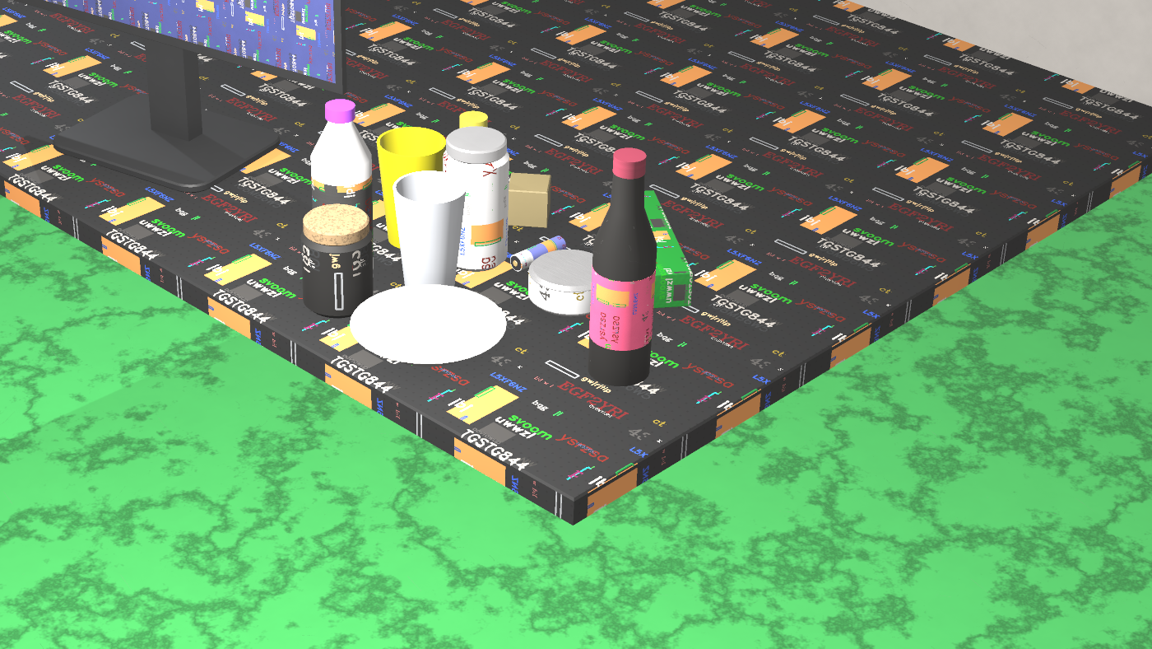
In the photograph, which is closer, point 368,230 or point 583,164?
point 368,230

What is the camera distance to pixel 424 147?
225.2 cm

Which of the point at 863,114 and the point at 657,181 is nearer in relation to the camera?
the point at 657,181

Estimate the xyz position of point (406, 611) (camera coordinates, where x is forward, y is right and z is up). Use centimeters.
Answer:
(284.0, -22.6, -38.3)

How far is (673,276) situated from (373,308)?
0.303 meters

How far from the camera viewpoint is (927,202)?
7.840 ft

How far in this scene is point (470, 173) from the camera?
7.062 ft

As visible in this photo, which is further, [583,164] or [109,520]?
[109,520]

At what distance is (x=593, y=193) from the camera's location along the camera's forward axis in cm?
237.9

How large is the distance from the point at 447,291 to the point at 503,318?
0.262ft

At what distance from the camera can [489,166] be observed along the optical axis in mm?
2155

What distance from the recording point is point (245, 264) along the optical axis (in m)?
2.213

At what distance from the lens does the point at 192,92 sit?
241.7cm

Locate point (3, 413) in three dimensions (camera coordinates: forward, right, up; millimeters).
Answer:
(3216, -866, -135)

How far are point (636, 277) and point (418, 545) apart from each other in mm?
1087

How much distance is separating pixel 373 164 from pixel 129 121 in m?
0.299

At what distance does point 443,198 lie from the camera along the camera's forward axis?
2.172 metres
